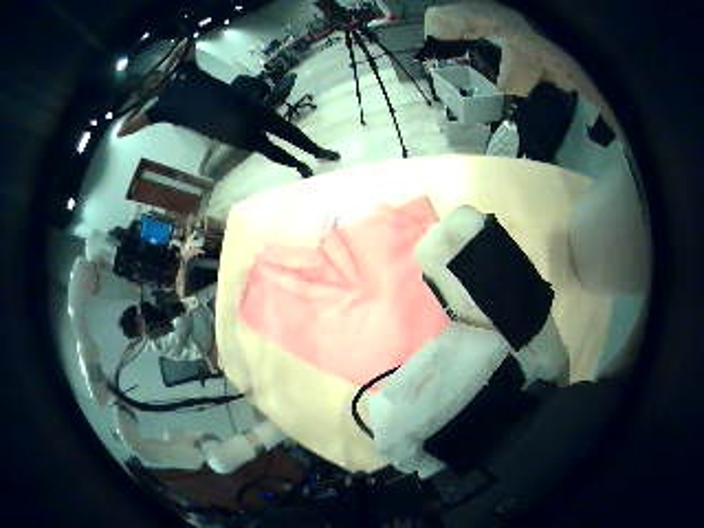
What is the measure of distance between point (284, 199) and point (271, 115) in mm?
959

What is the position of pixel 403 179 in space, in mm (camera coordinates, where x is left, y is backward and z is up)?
(-106, -280, 149)

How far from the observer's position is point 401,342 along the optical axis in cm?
22.8

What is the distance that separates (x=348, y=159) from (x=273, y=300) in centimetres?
135.2

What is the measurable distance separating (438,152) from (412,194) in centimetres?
105.4

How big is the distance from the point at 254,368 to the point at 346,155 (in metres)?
1.592

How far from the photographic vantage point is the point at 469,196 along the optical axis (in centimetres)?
22.0

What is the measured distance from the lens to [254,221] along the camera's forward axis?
50.7 cm

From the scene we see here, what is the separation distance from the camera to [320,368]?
0.290 m

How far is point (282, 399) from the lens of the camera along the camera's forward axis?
357mm

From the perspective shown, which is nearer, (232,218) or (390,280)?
(390,280)

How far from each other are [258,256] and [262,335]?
222 mm

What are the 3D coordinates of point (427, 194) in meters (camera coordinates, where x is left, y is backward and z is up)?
(-0.139, -0.255, 0.111)

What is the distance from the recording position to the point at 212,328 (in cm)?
108.9

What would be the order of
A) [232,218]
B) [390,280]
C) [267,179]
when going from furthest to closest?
[267,179] → [232,218] → [390,280]

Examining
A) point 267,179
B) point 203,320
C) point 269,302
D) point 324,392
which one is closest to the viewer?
point 324,392

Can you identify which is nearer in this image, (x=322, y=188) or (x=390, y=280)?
(x=390, y=280)

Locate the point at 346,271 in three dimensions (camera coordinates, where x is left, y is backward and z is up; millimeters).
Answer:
(0, -259, -19)

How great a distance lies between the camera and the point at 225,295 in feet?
1.836

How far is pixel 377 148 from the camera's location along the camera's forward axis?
3.889ft

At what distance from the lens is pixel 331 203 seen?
1.159 feet

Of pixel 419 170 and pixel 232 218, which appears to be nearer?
pixel 419 170

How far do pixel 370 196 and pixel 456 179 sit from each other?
161mm
